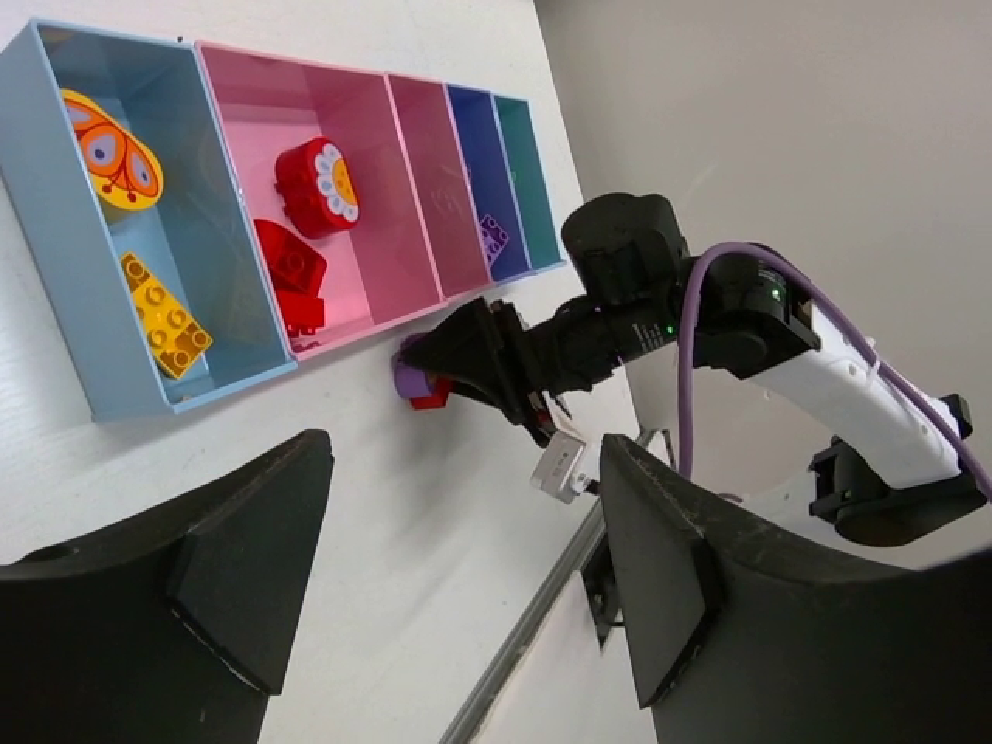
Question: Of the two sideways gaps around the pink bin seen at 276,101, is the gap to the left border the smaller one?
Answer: yes

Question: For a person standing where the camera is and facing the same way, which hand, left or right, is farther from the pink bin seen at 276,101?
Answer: right

